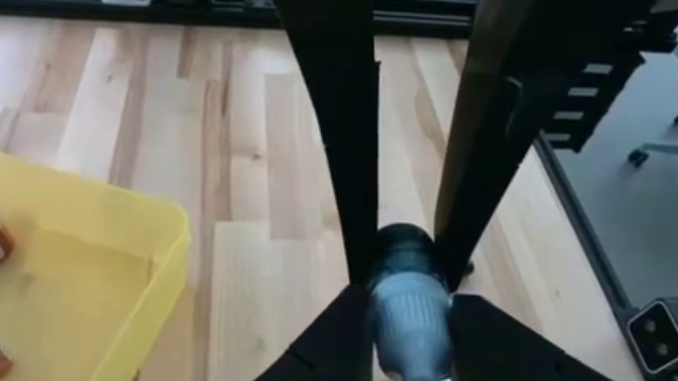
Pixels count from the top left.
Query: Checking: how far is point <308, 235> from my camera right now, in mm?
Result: 422 millimeters
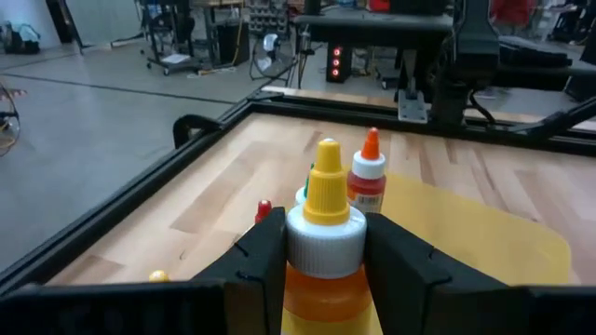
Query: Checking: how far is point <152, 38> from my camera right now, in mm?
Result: 3774 millimeters
